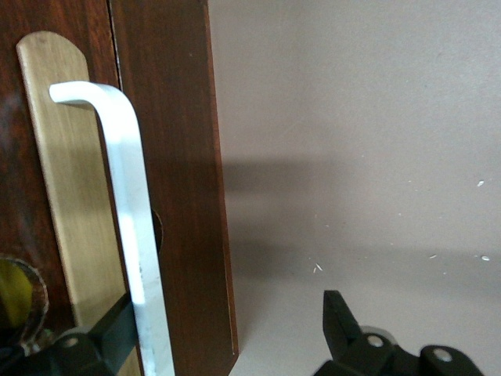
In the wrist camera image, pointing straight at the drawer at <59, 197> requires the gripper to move up.
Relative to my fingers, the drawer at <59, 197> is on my left.
